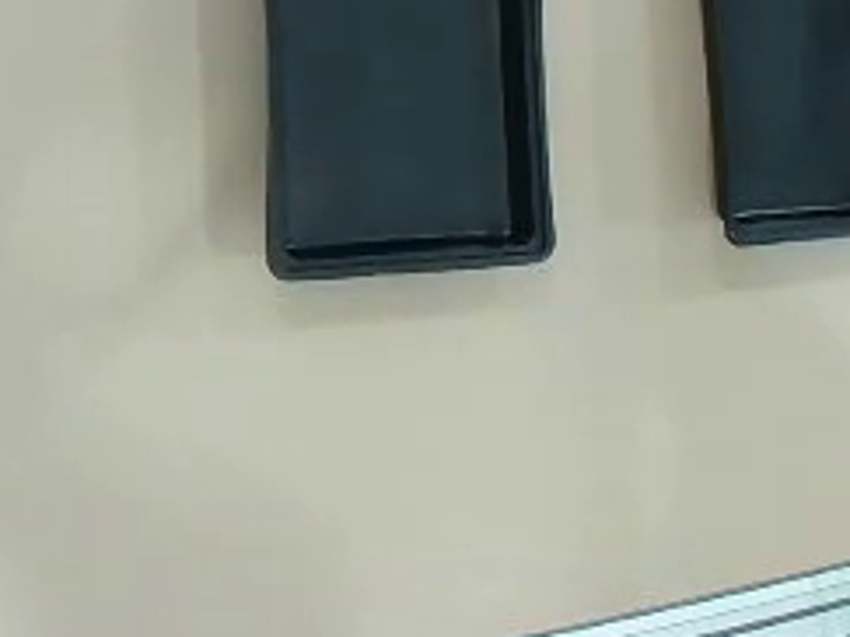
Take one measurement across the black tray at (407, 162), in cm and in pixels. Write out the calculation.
True size ~ 13.0 cm
Edges: (272, 73), (541, 65)
Size in the image = sqrt((541 - 272)**2 + (73 - 65)**2) = 269 px
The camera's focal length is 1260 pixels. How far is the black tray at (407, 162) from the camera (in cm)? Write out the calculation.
Distance from the camera = focal length * true size / size in the image = 1260 * 13.0 / 269 = 60.9 cm
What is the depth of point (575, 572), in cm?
65.6
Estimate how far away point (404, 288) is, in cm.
61.3
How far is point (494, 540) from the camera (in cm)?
63.8
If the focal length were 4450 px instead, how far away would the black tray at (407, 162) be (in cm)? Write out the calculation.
Distance from the camera = focal length * true size / size in the image = 4450 * 13.0 / 269 = 215.1 cm
